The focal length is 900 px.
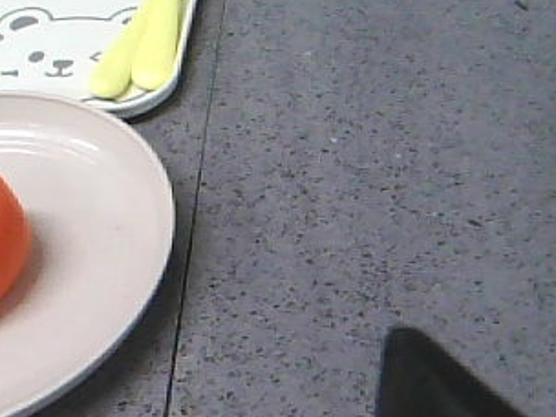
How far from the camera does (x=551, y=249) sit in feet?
1.296

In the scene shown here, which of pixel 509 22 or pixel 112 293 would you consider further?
pixel 509 22

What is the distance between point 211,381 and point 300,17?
0.253 m

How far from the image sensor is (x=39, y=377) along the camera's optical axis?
347mm

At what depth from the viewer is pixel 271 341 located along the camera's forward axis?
1.192 feet

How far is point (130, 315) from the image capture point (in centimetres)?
34.3

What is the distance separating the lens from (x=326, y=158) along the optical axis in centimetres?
43.8

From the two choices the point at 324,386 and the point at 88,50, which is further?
the point at 88,50

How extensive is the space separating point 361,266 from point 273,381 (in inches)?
2.70

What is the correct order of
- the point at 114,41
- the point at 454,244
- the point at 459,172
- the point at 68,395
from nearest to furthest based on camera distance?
the point at 68,395 < the point at 454,244 < the point at 459,172 < the point at 114,41

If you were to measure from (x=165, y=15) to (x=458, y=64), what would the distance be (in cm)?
16.3

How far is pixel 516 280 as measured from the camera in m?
0.383

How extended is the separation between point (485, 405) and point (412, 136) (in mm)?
359

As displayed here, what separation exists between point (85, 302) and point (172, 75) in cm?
14.4

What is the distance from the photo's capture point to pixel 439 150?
1.445 ft

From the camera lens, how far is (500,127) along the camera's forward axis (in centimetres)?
45.1

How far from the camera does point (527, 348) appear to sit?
36.0 cm

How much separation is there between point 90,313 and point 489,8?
0.971ft

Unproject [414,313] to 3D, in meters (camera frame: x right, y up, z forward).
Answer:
(0.054, -0.042, 0.372)

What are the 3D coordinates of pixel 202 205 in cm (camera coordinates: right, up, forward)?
(-3.5, 0.1, 41.8)

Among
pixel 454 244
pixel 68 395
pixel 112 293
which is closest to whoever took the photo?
pixel 68 395

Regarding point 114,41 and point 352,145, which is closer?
point 352,145

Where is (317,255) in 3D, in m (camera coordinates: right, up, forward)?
(0.017, -0.020, 0.395)
